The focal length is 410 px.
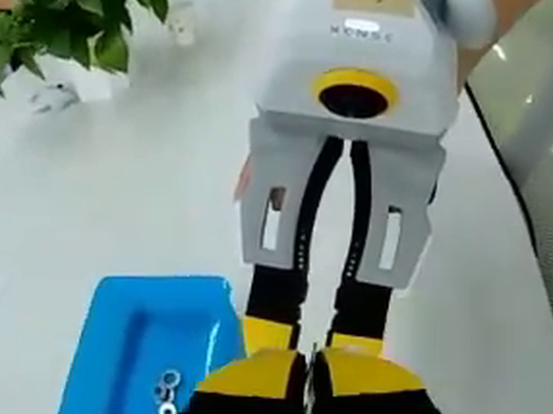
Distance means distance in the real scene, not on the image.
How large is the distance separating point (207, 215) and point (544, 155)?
0.361 metres

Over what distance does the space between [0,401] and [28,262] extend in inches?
7.31

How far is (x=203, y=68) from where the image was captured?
697 millimetres

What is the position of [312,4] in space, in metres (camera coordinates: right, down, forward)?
(0.010, -0.060, 0.111)

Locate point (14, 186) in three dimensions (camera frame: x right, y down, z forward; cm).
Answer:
(-42.7, -2.2, 56.6)

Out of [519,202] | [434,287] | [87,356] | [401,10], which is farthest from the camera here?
[519,202]

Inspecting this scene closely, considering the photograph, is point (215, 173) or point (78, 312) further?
point (215, 173)

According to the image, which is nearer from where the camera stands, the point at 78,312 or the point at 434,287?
the point at 434,287

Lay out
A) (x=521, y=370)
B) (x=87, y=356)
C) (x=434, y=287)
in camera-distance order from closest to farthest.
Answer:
(x=521, y=370), (x=87, y=356), (x=434, y=287)

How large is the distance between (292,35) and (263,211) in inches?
3.17

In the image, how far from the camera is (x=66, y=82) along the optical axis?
691 mm

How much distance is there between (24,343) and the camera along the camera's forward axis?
35.5cm

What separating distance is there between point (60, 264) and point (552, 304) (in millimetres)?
513

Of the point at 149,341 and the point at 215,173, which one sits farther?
the point at 215,173

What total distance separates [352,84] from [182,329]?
0.937 ft

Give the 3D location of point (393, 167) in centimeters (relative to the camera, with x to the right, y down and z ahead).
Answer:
(4.9, -1.6, 16.6)

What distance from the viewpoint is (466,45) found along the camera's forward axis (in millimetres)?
127

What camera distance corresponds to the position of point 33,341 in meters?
0.356

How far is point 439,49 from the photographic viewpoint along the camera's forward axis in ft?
0.366

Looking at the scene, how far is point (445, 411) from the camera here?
0.246m

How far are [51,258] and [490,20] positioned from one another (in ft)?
1.604

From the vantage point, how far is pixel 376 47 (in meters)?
0.108

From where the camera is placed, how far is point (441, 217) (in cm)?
36.4
